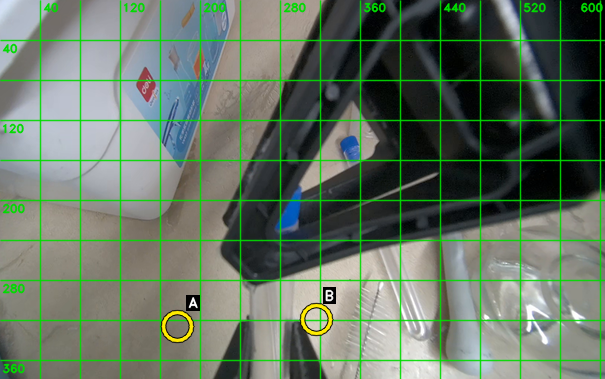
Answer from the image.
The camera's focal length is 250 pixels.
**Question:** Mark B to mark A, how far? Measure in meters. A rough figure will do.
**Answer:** 0.11

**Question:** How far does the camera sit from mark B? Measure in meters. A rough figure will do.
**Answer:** 0.19

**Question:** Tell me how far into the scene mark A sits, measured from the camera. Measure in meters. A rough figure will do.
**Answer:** 0.19

